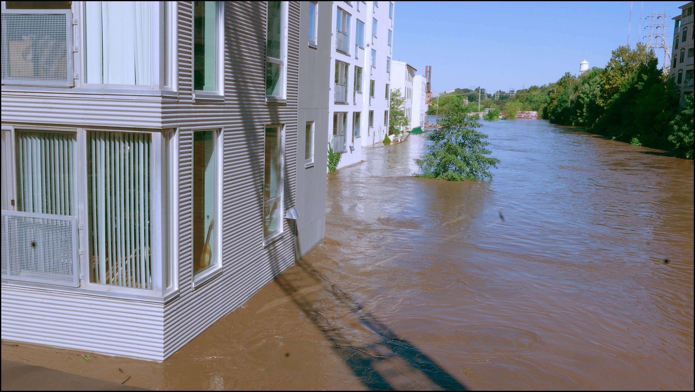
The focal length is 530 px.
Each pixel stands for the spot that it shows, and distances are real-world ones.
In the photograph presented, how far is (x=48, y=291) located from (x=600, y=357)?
7.83 m

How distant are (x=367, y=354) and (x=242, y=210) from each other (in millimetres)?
3073

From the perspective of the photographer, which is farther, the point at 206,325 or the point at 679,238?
the point at 679,238

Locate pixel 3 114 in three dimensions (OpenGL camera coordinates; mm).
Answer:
(-4310, 1017, -6672)

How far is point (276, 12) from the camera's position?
388 inches

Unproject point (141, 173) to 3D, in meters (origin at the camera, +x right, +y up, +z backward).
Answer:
(-2.55, 0.28, -6.61)

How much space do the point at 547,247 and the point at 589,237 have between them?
2.22 m

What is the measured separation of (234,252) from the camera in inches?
336

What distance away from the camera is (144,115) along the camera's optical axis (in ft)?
20.6

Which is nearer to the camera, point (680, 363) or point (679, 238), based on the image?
point (680, 363)

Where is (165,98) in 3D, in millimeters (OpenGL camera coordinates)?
(-2176, 1166, -6387)

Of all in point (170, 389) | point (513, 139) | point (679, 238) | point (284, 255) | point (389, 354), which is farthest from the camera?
point (513, 139)

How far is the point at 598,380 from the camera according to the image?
23.7ft

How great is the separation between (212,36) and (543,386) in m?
6.54

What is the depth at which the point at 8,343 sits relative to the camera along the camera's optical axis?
697cm

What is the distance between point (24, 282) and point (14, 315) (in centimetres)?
47

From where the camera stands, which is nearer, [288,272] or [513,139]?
[288,272]

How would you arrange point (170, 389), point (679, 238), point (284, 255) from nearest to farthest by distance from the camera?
point (170, 389) < point (284, 255) < point (679, 238)

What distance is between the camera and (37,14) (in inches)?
255

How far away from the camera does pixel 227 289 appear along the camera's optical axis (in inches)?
331

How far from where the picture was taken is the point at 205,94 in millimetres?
7410

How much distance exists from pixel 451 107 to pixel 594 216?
9.32 meters

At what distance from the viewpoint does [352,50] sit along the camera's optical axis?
99.8 feet
